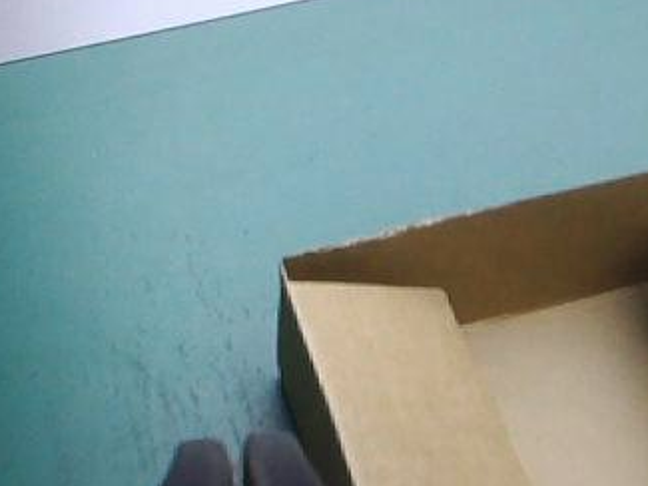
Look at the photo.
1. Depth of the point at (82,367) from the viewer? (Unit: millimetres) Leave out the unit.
543
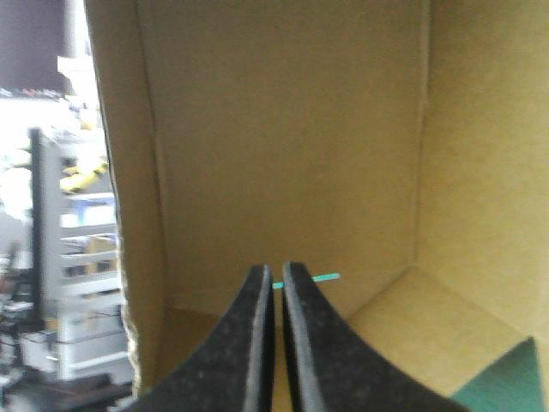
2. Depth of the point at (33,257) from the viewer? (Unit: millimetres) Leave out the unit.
1435
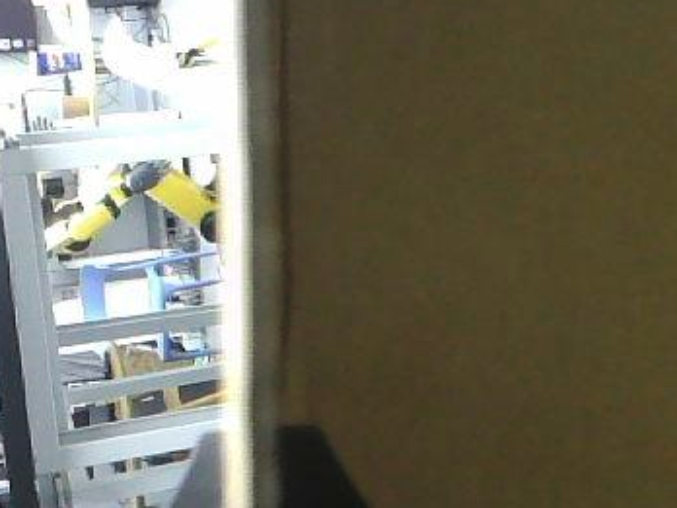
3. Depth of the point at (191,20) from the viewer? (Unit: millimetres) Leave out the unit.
3086
